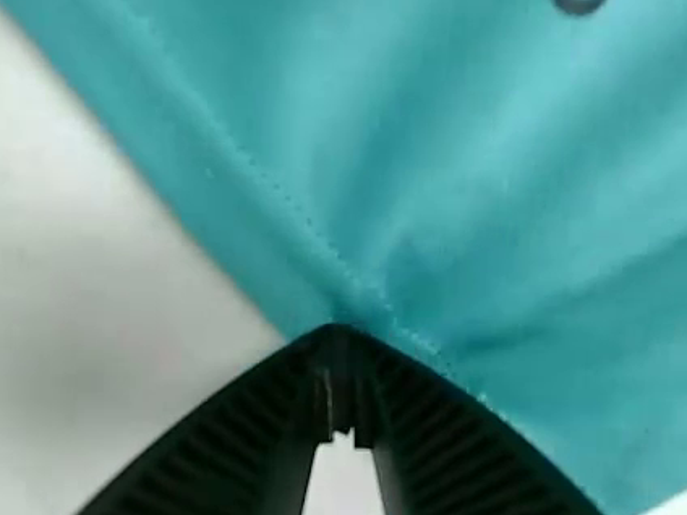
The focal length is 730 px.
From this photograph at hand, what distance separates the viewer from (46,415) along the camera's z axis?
0.433ft

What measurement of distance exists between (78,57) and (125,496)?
0.06m

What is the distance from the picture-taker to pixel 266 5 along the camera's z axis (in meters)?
0.10

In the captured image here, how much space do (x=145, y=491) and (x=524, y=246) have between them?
0.221ft

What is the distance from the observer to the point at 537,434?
0.13 meters

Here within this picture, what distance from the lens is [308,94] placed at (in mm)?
110

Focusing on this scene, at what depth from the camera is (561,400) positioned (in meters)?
0.13

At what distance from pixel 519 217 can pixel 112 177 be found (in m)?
0.06

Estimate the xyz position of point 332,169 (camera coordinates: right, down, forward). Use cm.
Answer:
(-0.2, -1.4, 11.4)

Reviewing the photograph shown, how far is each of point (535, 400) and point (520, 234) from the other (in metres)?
0.03

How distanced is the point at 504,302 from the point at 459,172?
0.02m

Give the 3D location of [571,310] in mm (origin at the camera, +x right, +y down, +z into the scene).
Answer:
(39, 9, 122)

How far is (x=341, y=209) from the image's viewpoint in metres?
0.12

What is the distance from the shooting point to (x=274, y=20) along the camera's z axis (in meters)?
0.11

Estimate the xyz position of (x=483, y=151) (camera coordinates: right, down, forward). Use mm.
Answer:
(22, -17, 114)

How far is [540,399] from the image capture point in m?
0.13

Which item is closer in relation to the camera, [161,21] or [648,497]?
[161,21]

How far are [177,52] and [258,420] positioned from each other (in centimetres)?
5.4

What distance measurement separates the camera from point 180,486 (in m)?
0.09
